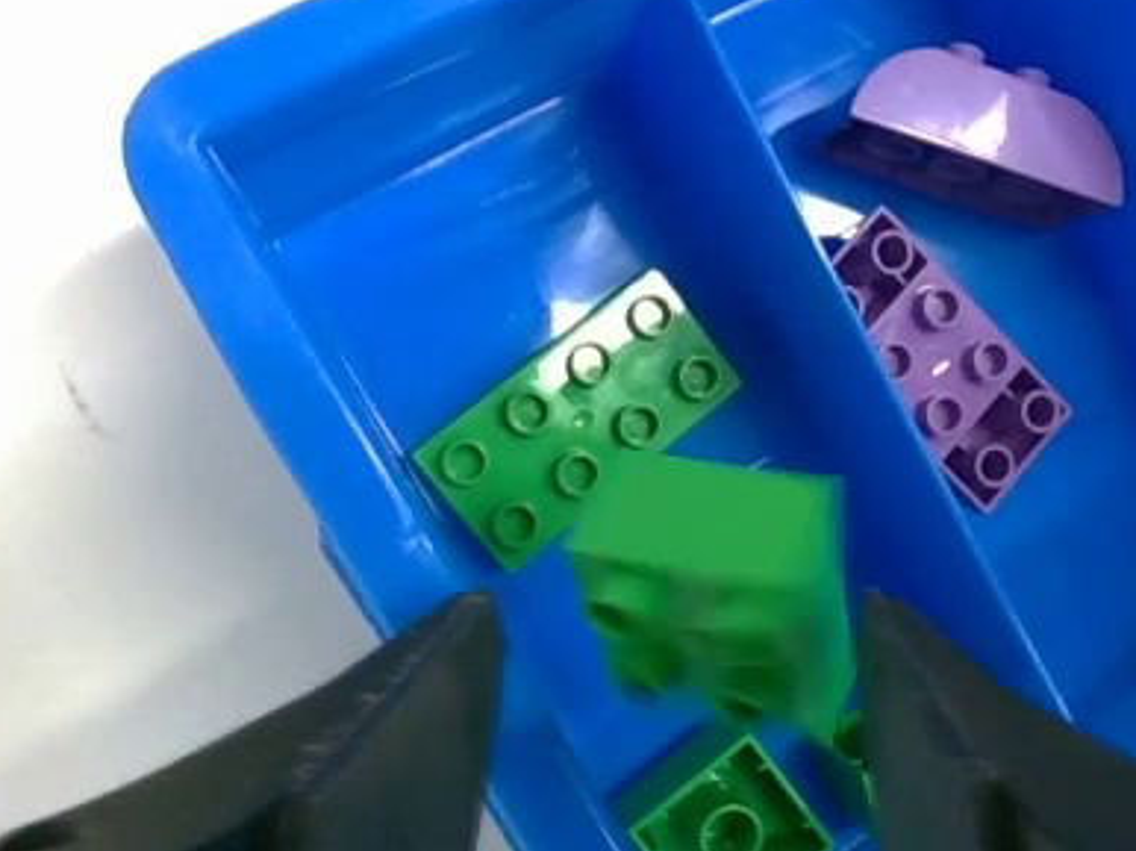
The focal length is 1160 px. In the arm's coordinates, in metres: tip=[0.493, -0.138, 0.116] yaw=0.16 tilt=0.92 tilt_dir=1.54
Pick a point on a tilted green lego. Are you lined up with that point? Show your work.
Tilted green lego: pixel (716, 587)
Where the gripper would land, going straight down: (673, 619)
Gap right in the picture ≈ 0.004 m
Gap up in the picture ≈ 0.004 m
Picture right, in the arm's axes = (cos(yaw), sin(yaw)) = (cos(0.16), sin(0.16)) = (0.987, 0.159)
Picture up, in the arm's axes = (-sin(yaw), cos(yaw)) = (-0.159, 0.987)
Move = gap right · picture right + gap up · picture up = 0.004 · (0.987, 0.159) + 0.004 · (-0.159, 0.987) = (0.003, 0.005) m
New position = tip + move = (0.493, -0.138) + (0.003, 0.005) = (0.496, -0.133) m
Distance to move = √(0.003² + 0.005²) = 0.006 m
Lined up (within 0.02 m)? 0.006 < 0.02, so yes
